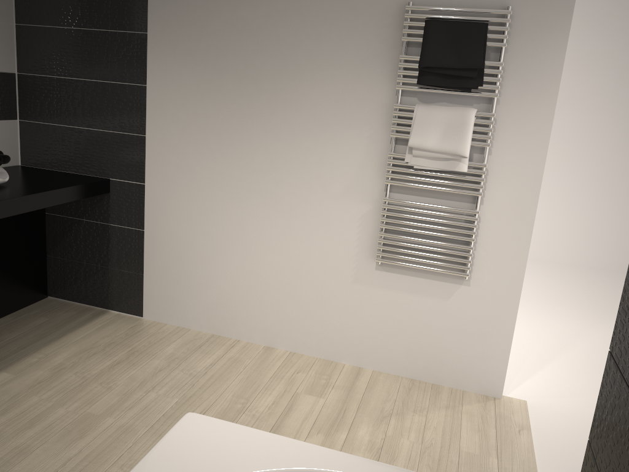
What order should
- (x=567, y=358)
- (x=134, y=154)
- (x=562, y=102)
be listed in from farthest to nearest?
(x=562, y=102), (x=567, y=358), (x=134, y=154)

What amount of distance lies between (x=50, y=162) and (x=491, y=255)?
2631mm

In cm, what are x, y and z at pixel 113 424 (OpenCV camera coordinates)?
(-86, 88, 234)

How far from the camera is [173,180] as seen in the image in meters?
3.12

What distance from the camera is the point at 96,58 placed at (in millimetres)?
3101

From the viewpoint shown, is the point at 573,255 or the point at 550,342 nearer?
the point at 550,342

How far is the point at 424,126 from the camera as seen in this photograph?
101 inches

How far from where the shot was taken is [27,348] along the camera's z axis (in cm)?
289

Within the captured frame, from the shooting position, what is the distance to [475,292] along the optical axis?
275 cm

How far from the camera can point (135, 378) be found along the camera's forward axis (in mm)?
2697

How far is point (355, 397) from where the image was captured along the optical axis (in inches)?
106

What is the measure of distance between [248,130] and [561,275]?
3.52m

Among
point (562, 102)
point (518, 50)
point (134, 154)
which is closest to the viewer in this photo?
point (518, 50)

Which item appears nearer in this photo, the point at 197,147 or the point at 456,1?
the point at 456,1

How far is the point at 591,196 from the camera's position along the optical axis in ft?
17.2

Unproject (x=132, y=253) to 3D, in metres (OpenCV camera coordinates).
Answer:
(-1.10, 0.21, 3.29)

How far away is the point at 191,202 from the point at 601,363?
2.65 metres

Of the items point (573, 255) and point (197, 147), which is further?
point (573, 255)

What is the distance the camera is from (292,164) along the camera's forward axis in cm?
289

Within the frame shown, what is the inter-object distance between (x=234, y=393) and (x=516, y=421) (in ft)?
4.49

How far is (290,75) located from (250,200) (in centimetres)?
71

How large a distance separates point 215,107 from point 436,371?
1.84 meters

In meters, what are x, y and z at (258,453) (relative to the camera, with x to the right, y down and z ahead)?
(-0.12, 0.52, 1.20)
